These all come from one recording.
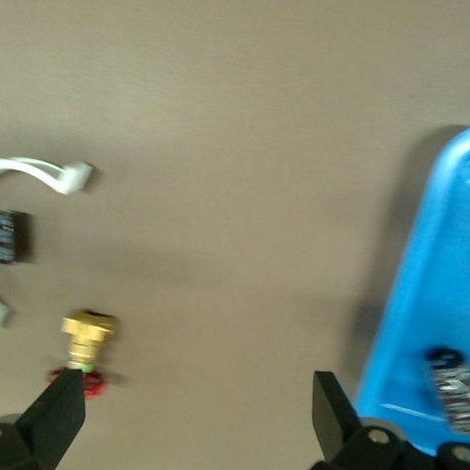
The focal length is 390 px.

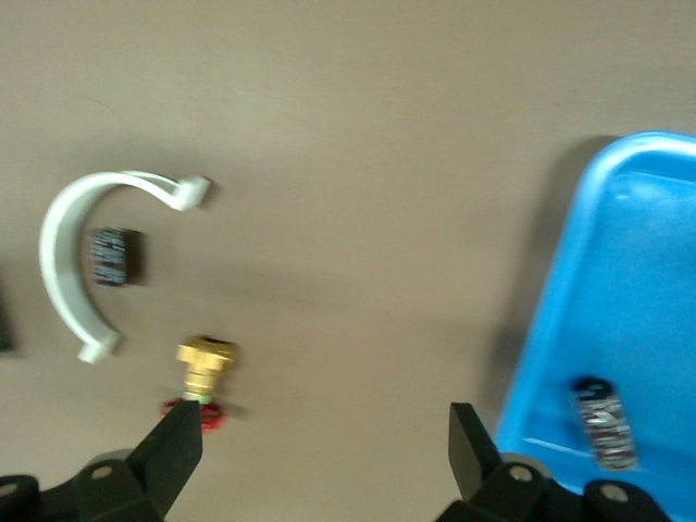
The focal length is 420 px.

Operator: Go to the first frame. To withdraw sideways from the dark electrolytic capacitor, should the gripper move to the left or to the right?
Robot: left
